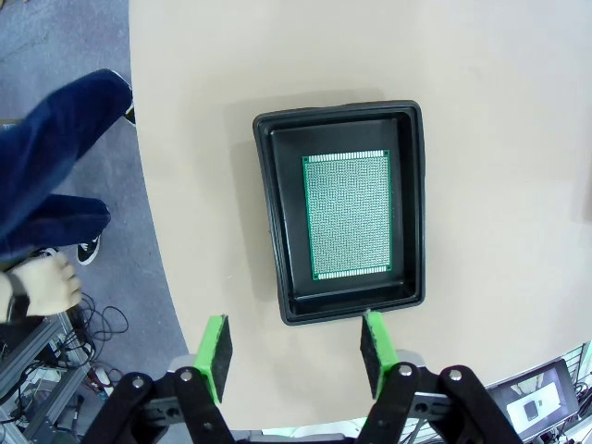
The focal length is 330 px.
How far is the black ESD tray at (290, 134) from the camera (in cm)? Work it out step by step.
Real span ≈ 13.3 cm
Edge pixels: (269, 220), (424, 198)
Span in the image = √((424 − 269)² + (220 − 198)²) = 157 px
Distance = focal length × real span ÷ span in the image = 330 × 13.3 ÷ 157 = 28.0 cm
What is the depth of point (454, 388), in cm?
9.0
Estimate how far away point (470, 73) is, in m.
0.270
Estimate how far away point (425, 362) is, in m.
0.365
